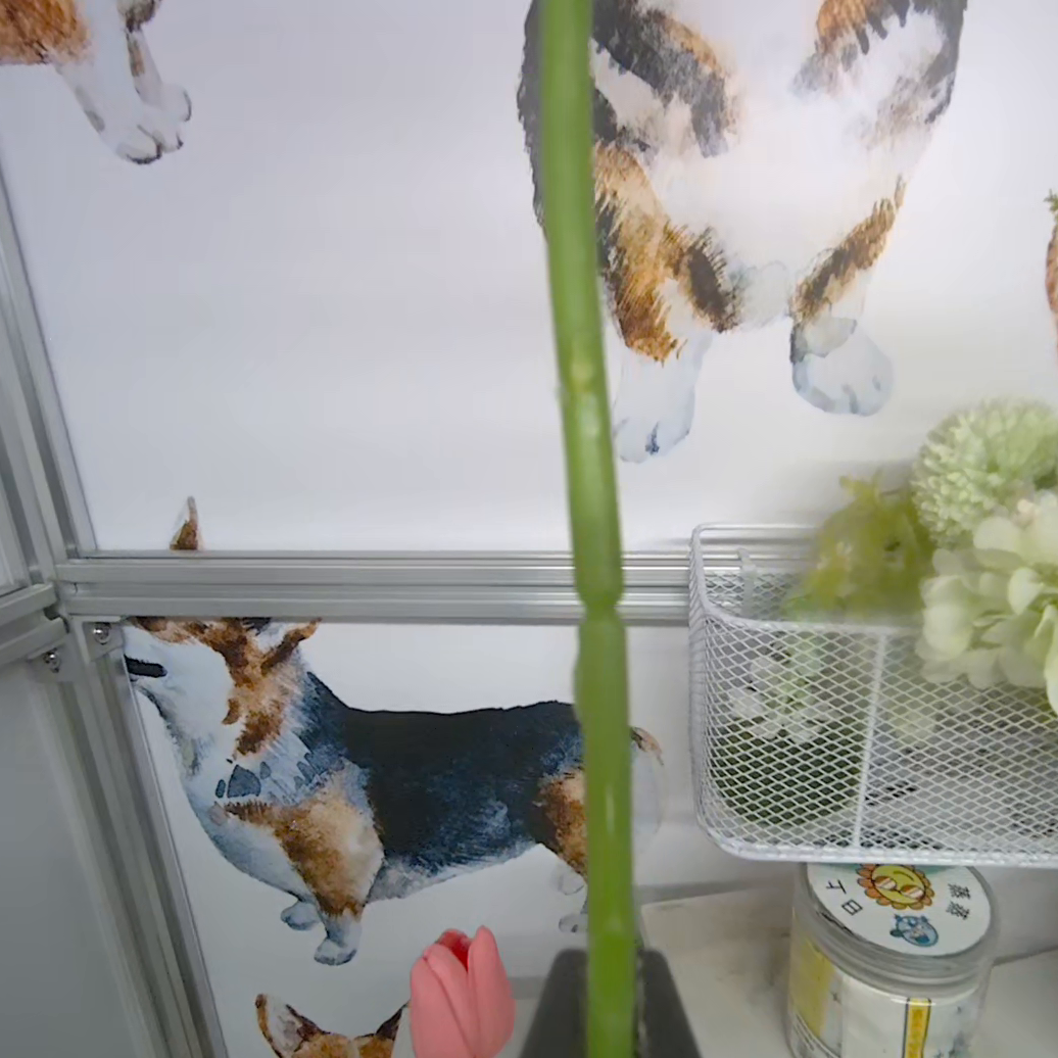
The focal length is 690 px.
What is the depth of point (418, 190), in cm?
35.5
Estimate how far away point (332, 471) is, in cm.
40.2
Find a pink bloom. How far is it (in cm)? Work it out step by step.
Pixel: (463, 1002)
Opposite edges: (409, 1016), (510, 991)
Size in pixels = sqrt((510 - 409)^2 + (1016 - 991)^2) = 104 px
Actual size ≈ 3.5 cm
Distance from the camera = focal length * actual size / size in pixels = 690 * 3.5 / 104 = 23.2 cm
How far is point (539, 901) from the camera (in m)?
0.493
